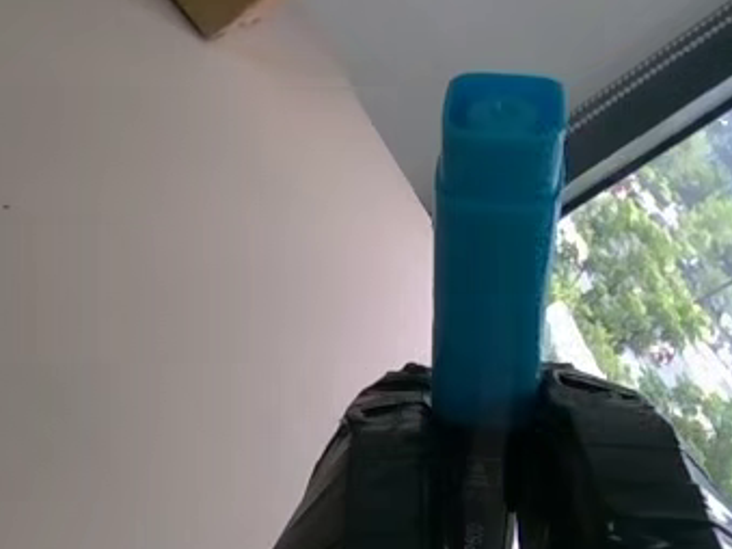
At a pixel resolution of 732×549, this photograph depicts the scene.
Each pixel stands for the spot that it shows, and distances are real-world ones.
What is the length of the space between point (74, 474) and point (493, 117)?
202 mm

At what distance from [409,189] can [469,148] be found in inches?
23.26

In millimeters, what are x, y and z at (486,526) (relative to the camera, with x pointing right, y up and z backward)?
(13, -27, -89)

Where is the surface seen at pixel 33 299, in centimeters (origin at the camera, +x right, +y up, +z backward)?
(-10.3, -0.8, -26.6)

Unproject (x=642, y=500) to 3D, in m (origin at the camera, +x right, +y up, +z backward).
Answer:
(0.021, -0.017, -0.064)

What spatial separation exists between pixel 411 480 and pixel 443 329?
17mm

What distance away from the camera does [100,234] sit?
0.307m

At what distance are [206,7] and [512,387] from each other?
38.8cm

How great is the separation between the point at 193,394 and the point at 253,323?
0.196 ft

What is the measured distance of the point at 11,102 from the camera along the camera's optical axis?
1.027 feet

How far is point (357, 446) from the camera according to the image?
0.246 feet

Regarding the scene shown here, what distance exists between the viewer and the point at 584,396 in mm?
82

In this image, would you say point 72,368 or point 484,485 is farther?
point 72,368

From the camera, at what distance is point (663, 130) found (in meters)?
0.930

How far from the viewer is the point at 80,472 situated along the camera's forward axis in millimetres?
243

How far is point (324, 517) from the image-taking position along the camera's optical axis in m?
0.067

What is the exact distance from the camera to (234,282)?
358 millimetres

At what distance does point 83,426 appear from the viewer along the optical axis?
0.253 m

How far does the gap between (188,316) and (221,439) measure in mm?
51

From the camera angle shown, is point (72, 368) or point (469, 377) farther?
point (72, 368)
